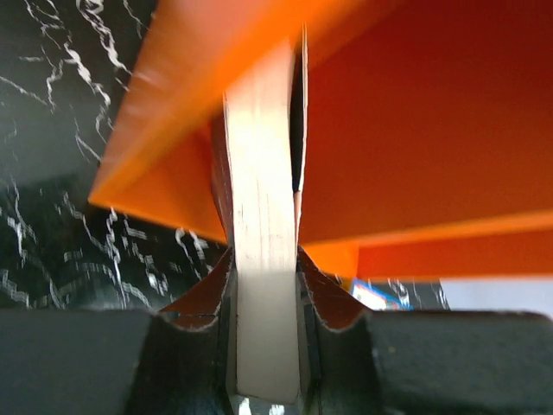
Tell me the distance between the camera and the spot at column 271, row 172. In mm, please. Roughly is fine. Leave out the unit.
112
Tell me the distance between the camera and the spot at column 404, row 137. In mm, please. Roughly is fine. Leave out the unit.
254
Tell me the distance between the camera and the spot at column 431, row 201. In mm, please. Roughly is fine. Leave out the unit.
219
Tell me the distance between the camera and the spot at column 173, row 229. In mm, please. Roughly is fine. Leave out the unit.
323
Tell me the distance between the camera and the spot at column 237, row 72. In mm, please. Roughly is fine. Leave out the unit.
116
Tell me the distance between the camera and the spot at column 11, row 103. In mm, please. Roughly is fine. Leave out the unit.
261
